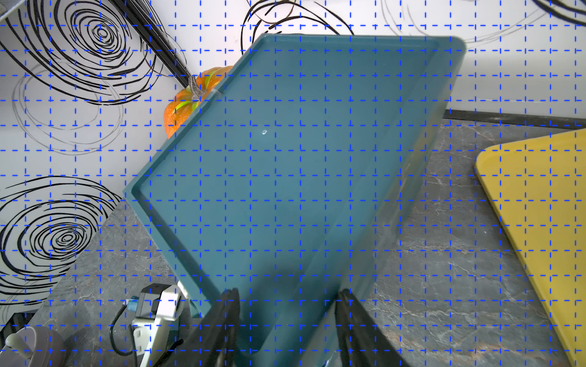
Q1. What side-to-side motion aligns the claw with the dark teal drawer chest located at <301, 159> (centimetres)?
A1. 0.8 to the right

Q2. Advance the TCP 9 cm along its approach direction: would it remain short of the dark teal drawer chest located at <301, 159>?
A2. No.

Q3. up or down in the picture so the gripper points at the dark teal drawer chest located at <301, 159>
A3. up

